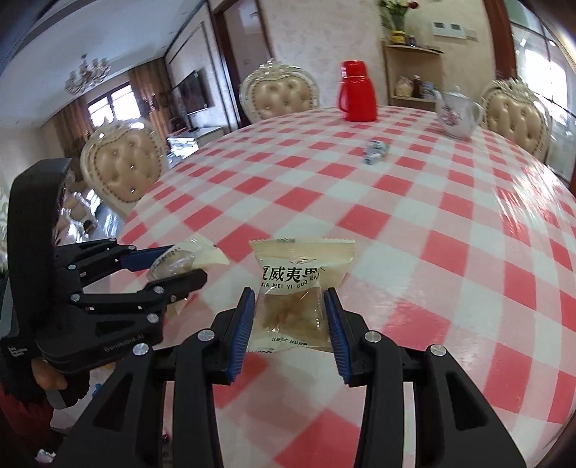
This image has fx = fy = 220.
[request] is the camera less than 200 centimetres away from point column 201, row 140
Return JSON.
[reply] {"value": false}
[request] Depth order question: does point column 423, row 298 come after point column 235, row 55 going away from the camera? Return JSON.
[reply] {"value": false}
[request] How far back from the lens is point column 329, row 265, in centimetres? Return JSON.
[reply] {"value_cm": 12.3}
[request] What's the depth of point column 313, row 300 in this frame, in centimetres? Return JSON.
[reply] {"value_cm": 11.1}
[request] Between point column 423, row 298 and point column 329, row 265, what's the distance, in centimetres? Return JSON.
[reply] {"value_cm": 11.8}
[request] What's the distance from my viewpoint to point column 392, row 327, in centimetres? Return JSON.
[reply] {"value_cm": 15.8}
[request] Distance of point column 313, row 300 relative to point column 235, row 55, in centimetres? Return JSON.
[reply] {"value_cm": 309.0}
